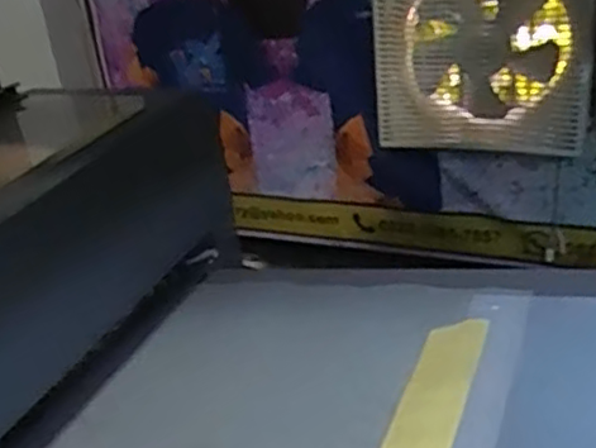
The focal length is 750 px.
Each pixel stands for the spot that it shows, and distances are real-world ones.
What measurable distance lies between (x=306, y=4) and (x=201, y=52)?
244 mm

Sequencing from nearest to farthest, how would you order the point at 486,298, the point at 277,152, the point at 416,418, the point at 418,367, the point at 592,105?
the point at 416,418 < the point at 418,367 < the point at 486,298 < the point at 592,105 < the point at 277,152

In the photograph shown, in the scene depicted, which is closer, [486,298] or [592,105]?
[486,298]

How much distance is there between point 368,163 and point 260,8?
0.39 metres

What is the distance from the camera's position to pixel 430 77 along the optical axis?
1.41 metres

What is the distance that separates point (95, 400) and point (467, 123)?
923mm

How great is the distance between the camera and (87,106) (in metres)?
0.80

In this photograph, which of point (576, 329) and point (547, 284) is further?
point (547, 284)

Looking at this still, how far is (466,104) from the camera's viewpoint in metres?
1.41

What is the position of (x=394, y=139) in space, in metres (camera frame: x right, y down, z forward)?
(0.182, -0.160, 1.435)

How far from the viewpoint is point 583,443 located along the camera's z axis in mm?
487

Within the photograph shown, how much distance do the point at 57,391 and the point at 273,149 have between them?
3.172ft

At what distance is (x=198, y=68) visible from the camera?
1564 mm

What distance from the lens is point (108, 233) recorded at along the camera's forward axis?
682mm

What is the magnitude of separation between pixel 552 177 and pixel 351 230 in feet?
1.39

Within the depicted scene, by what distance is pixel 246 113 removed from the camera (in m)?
1.58

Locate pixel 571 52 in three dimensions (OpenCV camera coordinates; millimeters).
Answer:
(456, -287, 1279)

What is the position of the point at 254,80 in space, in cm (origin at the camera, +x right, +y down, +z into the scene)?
(-9.1, -30.1, 156.7)

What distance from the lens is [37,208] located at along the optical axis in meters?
0.60

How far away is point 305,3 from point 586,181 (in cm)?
61.7

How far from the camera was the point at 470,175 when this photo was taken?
56.08 inches

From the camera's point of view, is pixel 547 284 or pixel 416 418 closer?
pixel 416 418

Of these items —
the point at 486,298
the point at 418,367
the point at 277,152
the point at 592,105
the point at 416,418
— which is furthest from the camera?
the point at 277,152
